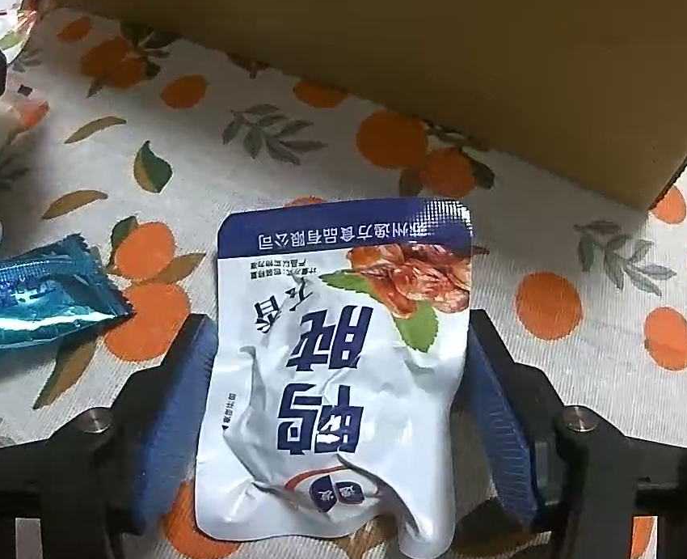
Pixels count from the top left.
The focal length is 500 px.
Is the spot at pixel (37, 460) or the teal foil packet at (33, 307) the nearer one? spot at pixel (37, 460)
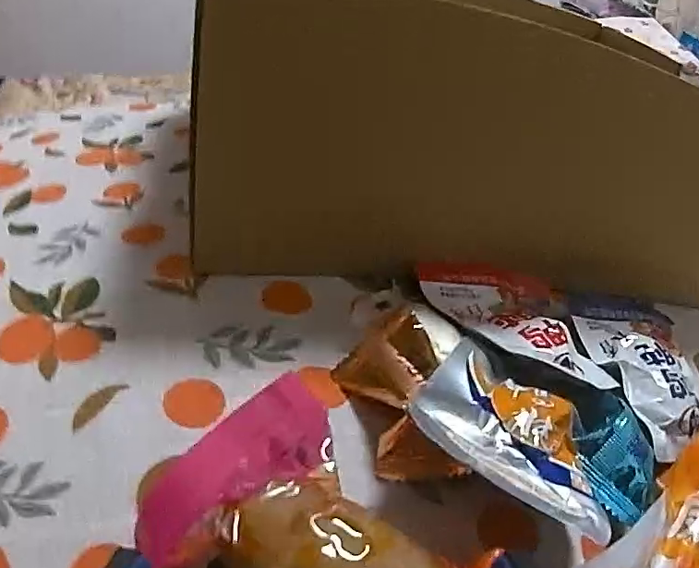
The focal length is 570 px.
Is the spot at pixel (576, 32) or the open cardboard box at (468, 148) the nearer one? open cardboard box at (468, 148)
